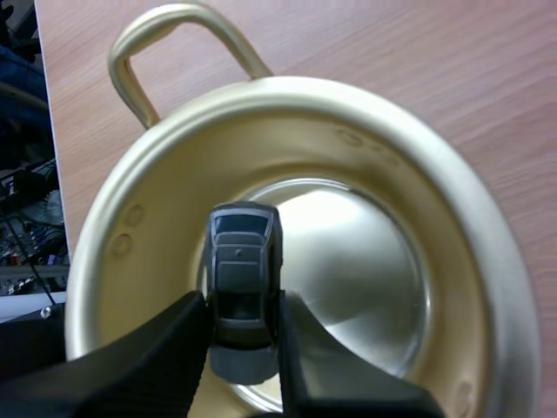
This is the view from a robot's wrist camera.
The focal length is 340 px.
1. How far is the point at (265, 134) located from the car at (244, 262)?
a) 92 millimetres
b) 131 millimetres
c) 64 millimetres
c)
2. Depth check: which is nearer the camera, the point at (265, 134) or the car at (244, 262)?
a) the car at (244, 262)
b) the point at (265, 134)
a)
3. Is the point at (356, 214) less than 75 millimetres away from where the picture was taken?
a) No
b) Yes
a)
4. Please tell me the depth of the point at (98, 195) as seen from the camera.
a) 145 millimetres
b) 219 millimetres
a)
5. How far does the point at (373, 313) lie from the point of view of this shot?
a) 29 millimetres
b) 161 millimetres
c) 51 millimetres
d) 91 millimetres
b)
6. Not the pixel distance, the real one: how far is the point at (439, 90) from the point at (98, 195)?
a) 109 millimetres
b) 394 millimetres
c) 167 millimetres
d) 256 millimetres
c)
7. At what distance from the camera does the point at (238, 57) appear?
a) 122 millimetres
b) 59 millimetres
c) 85 millimetres
a)
